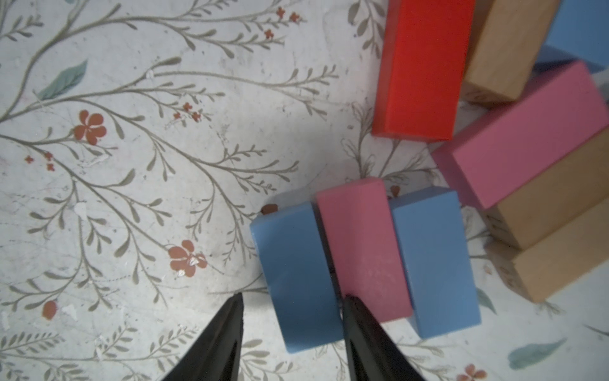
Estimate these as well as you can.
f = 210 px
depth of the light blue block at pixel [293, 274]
9.6 centimetres

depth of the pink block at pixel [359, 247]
9.4 centimetres

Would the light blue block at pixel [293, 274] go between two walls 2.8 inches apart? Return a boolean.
true

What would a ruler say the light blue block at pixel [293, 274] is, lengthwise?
6.2 centimetres

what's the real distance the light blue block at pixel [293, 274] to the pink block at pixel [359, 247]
3.1 centimetres

